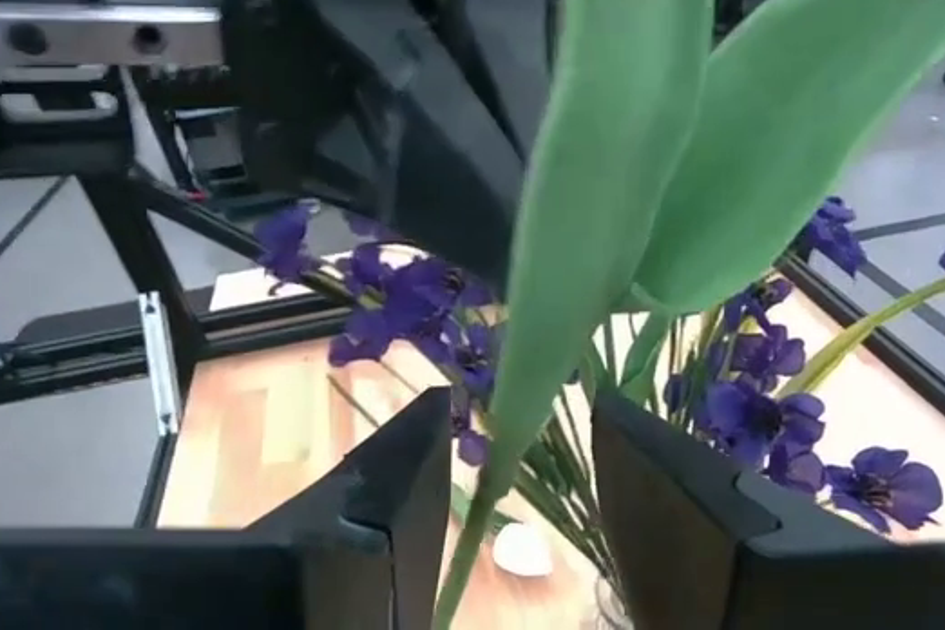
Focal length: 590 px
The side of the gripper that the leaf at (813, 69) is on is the right.
